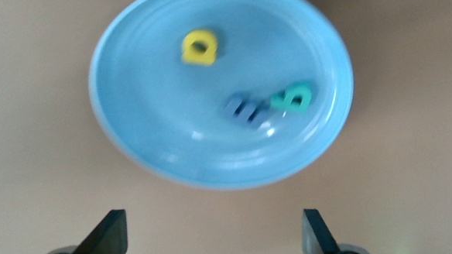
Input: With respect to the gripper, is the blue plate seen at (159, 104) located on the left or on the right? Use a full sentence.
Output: The blue plate seen at (159, 104) lies to the gripper's left.
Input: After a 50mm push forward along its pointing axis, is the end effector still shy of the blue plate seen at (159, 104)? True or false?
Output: true
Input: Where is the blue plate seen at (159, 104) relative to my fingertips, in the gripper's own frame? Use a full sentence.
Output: The TCP reaches the blue plate seen at (159, 104) after a tool-frame translation of 54mm to the left, 52mm up and 94mm forward.
